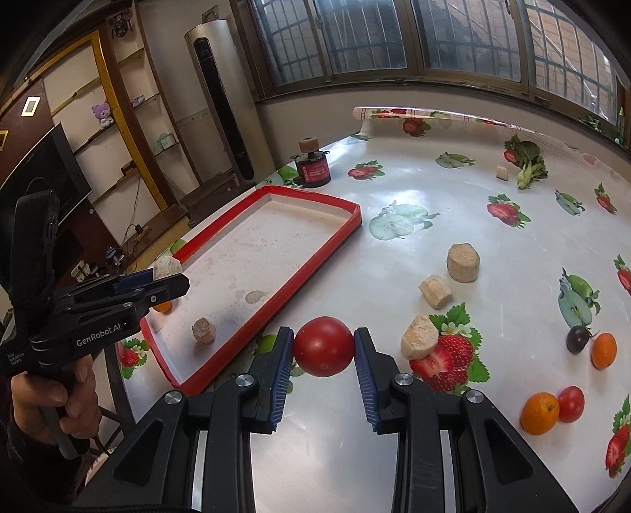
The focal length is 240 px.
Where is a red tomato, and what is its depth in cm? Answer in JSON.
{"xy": [323, 344], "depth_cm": 11.2}
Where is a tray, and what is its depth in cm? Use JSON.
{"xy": [244, 266], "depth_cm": 31.3}
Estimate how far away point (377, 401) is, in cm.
7.0
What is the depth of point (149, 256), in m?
1.45
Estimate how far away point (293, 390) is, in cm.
19.0
